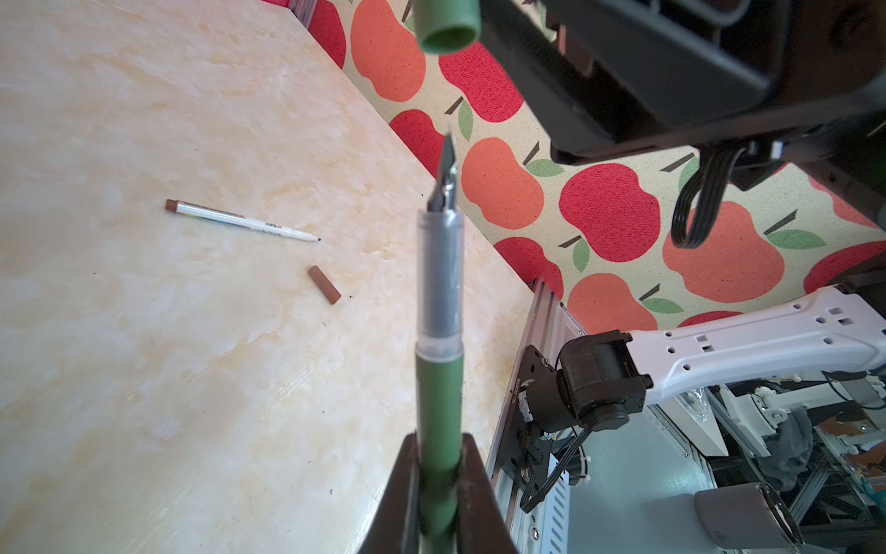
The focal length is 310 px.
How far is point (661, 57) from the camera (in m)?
0.066
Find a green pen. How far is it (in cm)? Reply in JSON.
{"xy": [441, 222], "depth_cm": 6.3}
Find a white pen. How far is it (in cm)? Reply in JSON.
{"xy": [176, 206], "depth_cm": 26.4}
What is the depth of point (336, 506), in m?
0.233
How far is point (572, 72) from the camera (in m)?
0.085
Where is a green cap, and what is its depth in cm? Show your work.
Pixel: (447, 20)
Endpoints: (415, 27), (480, 27)
Apparent span = 480 - 415 = 65 px
Real span ~ 1.3 cm
Distance from the camera = focal length * real span / apparent span = 310 * 1.3 / 65 = 6.2 cm
